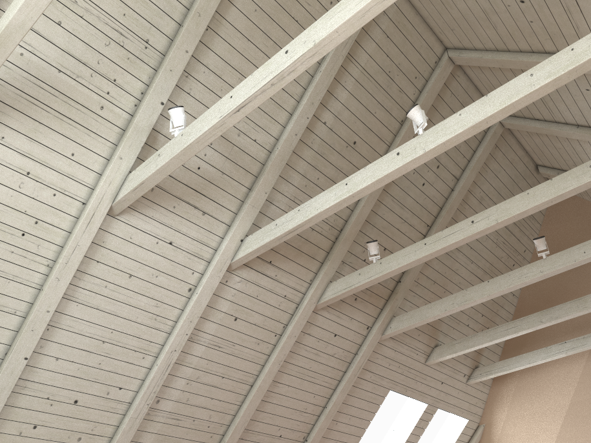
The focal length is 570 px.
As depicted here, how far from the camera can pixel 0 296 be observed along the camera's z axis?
81.0 inches

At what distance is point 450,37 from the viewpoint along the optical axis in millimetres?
2841

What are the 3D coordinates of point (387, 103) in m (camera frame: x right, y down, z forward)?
(0.45, -0.56, 2.85)

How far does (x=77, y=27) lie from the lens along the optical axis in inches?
78.2

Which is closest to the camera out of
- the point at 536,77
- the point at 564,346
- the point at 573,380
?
the point at 536,77

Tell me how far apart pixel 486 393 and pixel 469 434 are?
375mm

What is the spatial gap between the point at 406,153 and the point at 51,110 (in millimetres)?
1234

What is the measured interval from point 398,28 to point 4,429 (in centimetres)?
243

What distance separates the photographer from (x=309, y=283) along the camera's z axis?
2.90m

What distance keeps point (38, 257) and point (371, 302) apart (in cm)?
180

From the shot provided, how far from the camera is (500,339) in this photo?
3.44 meters

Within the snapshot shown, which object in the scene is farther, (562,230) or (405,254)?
(562,230)

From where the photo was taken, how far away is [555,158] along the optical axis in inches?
137

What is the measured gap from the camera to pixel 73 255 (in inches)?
83.8

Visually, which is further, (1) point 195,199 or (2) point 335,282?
(2) point 335,282

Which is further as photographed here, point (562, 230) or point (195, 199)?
point (562, 230)

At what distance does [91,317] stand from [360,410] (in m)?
1.89

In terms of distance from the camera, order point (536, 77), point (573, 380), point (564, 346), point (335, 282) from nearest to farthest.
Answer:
1. point (536, 77)
2. point (335, 282)
3. point (564, 346)
4. point (573, 380)

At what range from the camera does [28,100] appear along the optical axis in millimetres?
1954

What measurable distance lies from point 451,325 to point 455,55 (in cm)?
173

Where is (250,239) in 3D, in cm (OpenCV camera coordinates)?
(-20, 8, 251)

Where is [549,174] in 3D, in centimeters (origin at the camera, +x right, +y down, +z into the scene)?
(159, -29, 363)

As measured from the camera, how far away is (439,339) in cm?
371
